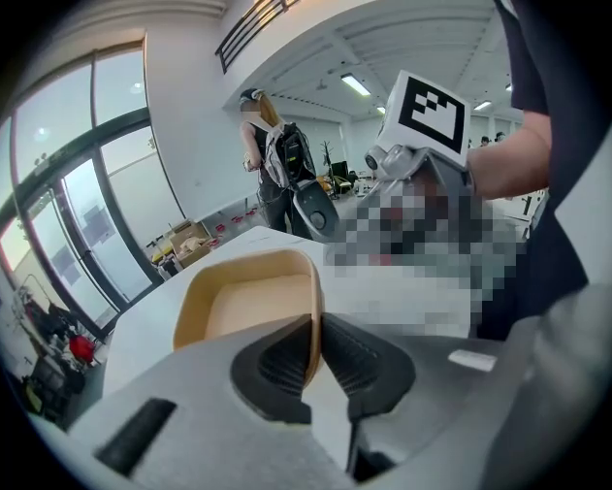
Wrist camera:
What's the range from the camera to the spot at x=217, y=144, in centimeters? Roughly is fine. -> I'd estimate 199 cm.
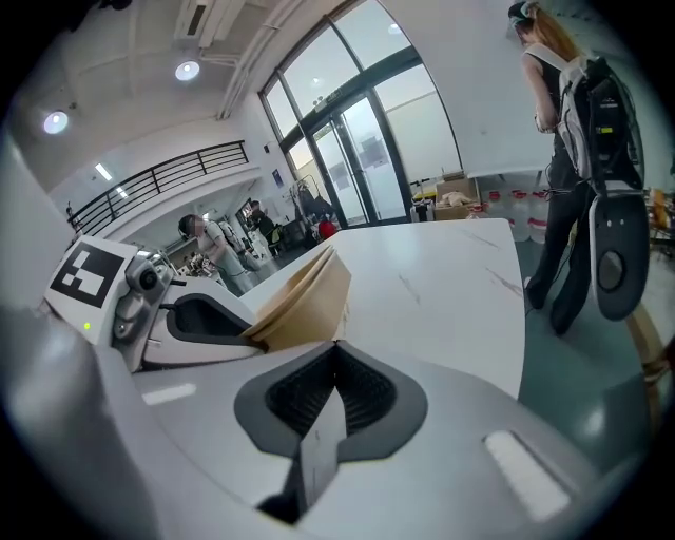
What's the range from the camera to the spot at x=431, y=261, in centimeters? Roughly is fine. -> I'd estimate 31 cm.
